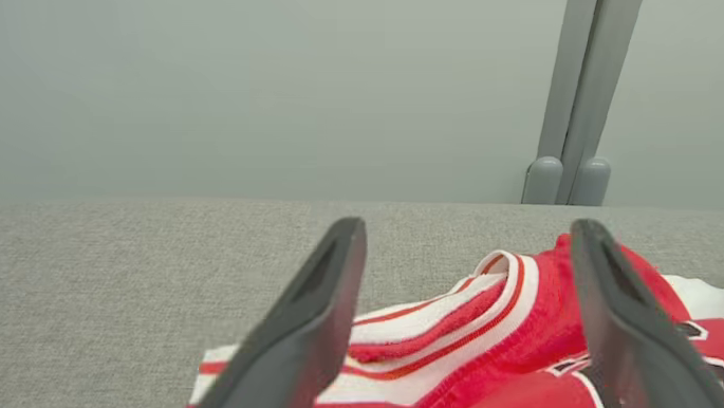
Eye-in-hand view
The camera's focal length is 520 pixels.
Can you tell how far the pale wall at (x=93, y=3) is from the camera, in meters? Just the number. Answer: 0.540
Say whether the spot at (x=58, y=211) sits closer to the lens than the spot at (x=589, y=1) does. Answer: yes
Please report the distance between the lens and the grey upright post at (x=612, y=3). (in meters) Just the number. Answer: 0.491
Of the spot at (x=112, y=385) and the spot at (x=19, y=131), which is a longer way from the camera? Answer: spot at (x=19, y=131)
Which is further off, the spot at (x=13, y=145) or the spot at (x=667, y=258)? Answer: spot at (x=13, y=145)
